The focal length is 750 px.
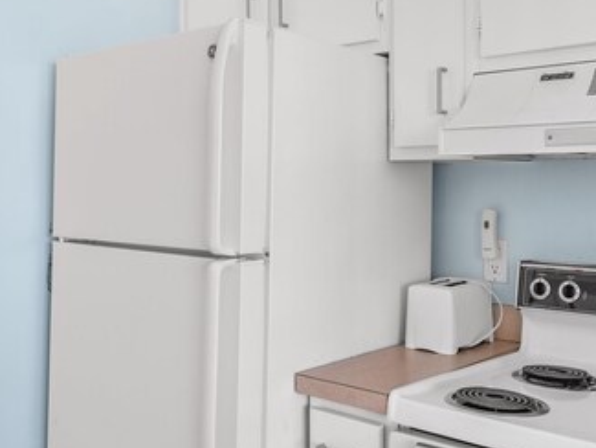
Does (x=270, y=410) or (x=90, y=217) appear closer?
(x=270, y=410)

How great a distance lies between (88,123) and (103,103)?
0.29 feet

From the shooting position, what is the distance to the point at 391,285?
2.11 m

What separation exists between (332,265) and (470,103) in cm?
52

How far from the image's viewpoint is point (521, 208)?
213 centimetres

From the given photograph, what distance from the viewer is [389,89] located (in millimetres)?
2075

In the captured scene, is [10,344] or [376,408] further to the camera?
[10,344]

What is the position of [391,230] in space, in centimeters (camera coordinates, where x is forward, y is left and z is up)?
(210, -26, -2)

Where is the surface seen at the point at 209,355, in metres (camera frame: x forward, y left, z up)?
(1.73, 0.20, -0.30)

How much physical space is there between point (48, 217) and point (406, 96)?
1.13m

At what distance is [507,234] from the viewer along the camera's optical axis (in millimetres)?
2156

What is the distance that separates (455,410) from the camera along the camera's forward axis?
156 cm

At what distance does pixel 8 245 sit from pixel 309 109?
39.7 inches

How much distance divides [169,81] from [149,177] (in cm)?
25

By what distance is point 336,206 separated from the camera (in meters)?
1.93

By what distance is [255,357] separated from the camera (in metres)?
1.75

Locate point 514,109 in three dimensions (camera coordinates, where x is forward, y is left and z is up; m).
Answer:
(1.74, -0.50, 0.26)

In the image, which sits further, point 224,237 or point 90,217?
point 90,217

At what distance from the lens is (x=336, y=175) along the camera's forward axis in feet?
6.33

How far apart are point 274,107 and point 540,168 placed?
80cm

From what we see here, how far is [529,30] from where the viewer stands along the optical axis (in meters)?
1.78
